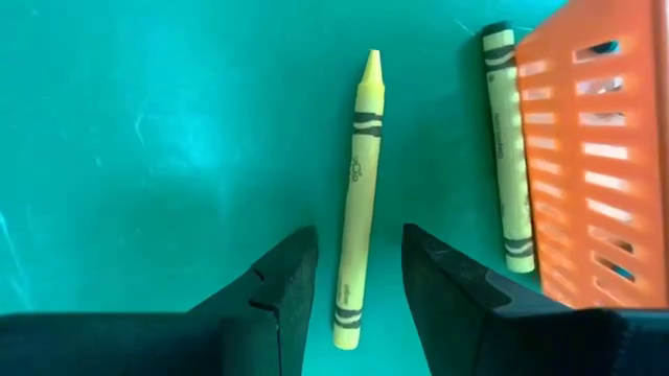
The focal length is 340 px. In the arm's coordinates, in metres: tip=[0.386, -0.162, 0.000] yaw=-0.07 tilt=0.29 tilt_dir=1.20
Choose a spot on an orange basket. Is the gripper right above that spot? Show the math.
Orange basket: at (591, 57)
Spot straight below the gripper: (364, 243)
Error right in the picture ≈ 0.043 m
Error up in the picture ≈ 0.049 m
Picture right, in the arm's axes = (cos(yaw), sin(yaw)) = (cos(-0.07), sin(-0.07)) = (0.998, -0.070)
Picture up, in the arm's axes = (-sin(yaw), cos(yaw)) = (0.070, 0.998)
Move = error right · picture right + error up · picture up = 0.043 · (0.998, -0.070) + 0.049 · (0.070, 0.998) = (0.046, 0.046) m
Goal = tip + move = (0.386, -0.162) + (0.046, 0.046) = (0.432, -0.116) m
Distance to move = √(0.046² + 0.046²) = 0.065 m
Lined up (within 0.02 m)? 0.065 ≥ 0.02, so no
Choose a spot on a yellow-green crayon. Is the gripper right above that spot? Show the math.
Yellow-green crayon: at (368, 118)
Spot straight below the gripper: (364, 243)
Error right in the picture ≈ -0.001 m
Error up in the picture ≈ 0.039 m
Picture right, in the arm's axes = (cos(yaw), sin(yaw)) = (cos(-0.07), sin(-0.07)) = (0.998, -0.070)
Picture up, in the arm's axes = (-sin(yaw), cos(yaw)) = (0.070, 0.998)
Move = error right · picture right + error up · picture up = -0.001 · (0.998, -0.070) + 0.039 · (0.070, 0.998) = (0.002, 0.039) m
Goal = tip + move = (0.386, -0.162) + (0.002, 0.039) = (0.388, -0.123) m
Distance to move = √(0.002² + 0.039²) = 0.039 m
Lined up (within 0.02 m)? 0.039 ≥ 0.02, so no
